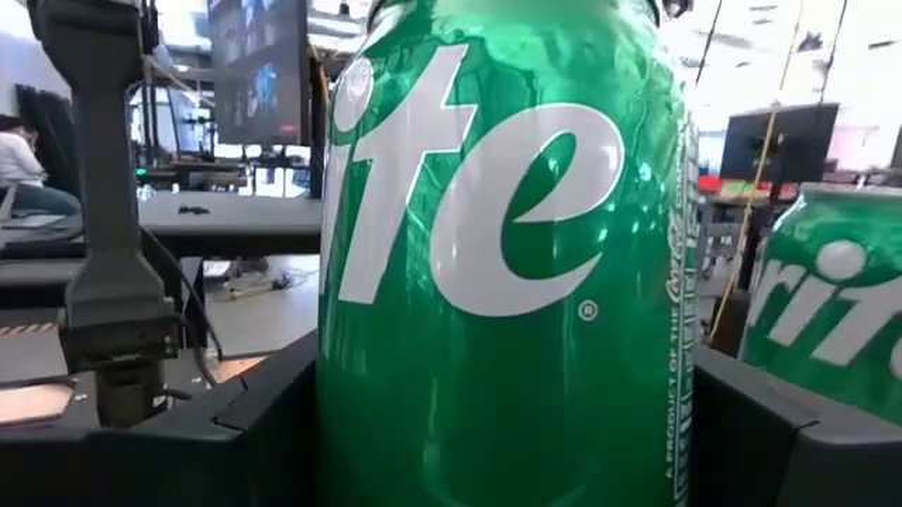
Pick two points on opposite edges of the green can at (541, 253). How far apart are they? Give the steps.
True size ≈ 5.5 cm
Opposite edges: (323, 253), (692, 253)
Size in the image = 692 - 323 = 369 px
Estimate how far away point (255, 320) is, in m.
2.897
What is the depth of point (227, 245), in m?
0.832
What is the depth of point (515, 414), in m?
0.058
